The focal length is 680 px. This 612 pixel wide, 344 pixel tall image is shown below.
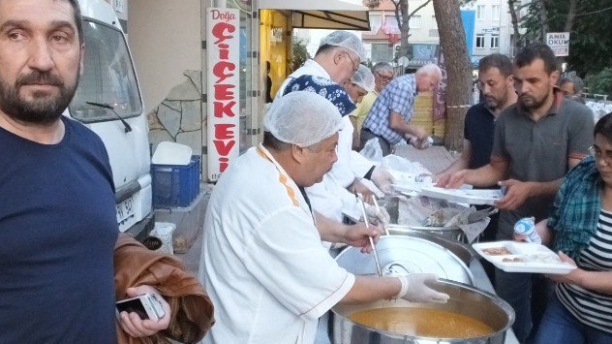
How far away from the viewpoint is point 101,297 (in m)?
1.76

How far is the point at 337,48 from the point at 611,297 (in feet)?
7.98

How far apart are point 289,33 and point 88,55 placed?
46.8ft

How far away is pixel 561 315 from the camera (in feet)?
9.21

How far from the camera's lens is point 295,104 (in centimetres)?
219

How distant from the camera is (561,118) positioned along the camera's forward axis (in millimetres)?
3518

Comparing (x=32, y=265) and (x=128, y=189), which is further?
(x=128, y=189)

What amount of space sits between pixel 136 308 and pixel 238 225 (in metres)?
0.42

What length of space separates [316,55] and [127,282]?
114 inches

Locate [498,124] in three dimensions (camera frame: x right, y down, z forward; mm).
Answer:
(1075, -265, 3795)

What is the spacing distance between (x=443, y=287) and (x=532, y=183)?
131 cm

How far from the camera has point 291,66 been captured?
19.2m

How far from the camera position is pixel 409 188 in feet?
12.2

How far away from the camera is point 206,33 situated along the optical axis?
29.7 feet

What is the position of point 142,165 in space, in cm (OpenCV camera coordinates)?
(-128, -5, 537)

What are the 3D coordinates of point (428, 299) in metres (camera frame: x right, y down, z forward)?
(0.40, 0.42, 2.21)

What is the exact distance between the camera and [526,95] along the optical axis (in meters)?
3.47

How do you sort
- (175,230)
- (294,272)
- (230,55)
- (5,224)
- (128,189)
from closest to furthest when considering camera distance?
1. (5,224)
2. (294,272)
3. (128,189)
4. (175,230)
5. (230,55)

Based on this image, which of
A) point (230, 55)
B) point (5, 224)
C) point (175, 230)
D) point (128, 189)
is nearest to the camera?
point (5, 224)

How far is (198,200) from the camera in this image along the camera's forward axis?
22.2 ft

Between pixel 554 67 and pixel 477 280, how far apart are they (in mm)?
1257

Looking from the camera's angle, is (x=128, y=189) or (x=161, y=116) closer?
(x=128, y=189)

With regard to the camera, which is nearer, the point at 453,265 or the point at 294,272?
the point at 294,272
